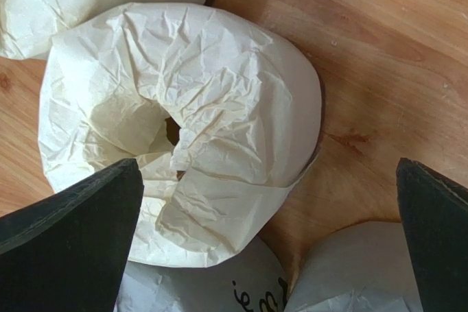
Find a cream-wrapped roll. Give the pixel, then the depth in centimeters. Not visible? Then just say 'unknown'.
(186,129), 16.3cm
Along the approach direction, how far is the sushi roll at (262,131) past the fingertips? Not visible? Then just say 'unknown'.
unknown
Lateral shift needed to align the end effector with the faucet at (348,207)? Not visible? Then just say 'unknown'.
unknown
